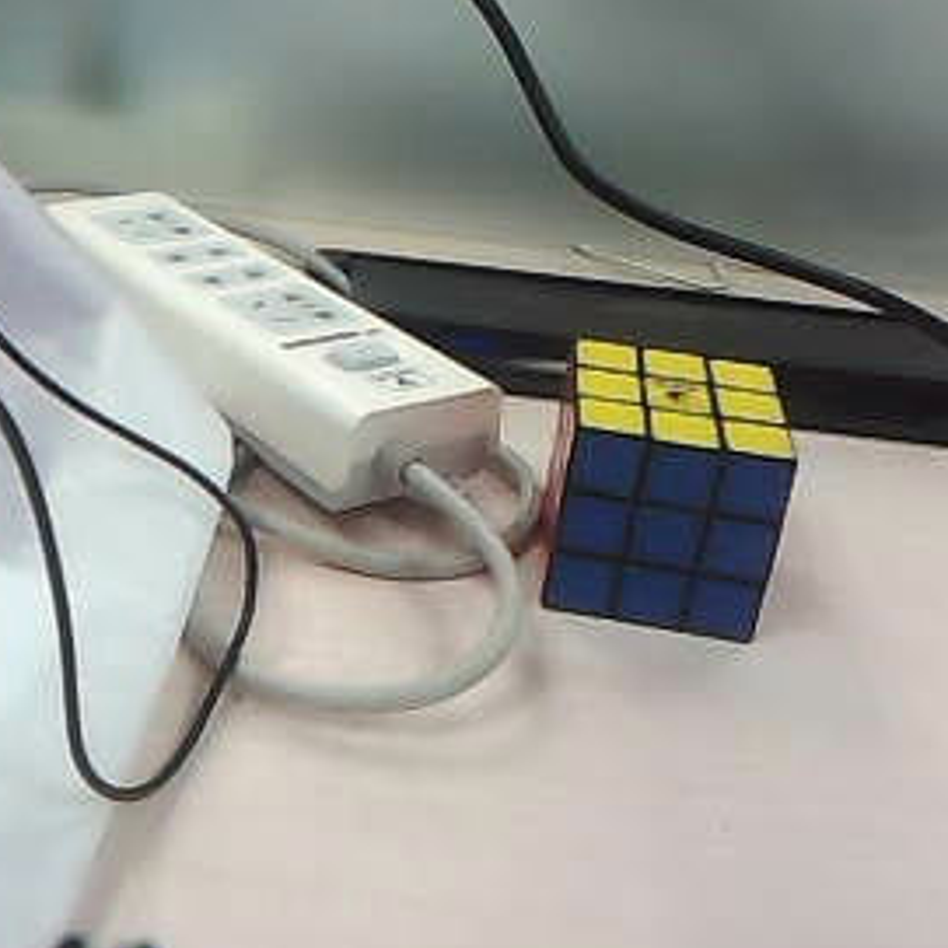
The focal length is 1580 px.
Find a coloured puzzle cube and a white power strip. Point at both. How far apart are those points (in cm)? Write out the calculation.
Coloured puzzle cube: at (676, 460), depth ≈ 41.4 cm
White power strip: at (344, 400), depth ≈ 44.6 cm
Difference in the image plane ≈ 8.6 cm
Depth difference = 44.6 − 41.4 = 3.2 cm
Total distance = √(difference in the image plane² + depth difference²) = √(8.6² + 3.2²) = 9.2 cm
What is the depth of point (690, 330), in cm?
59.9
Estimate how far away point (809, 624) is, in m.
0.444
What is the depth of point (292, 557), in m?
0.448
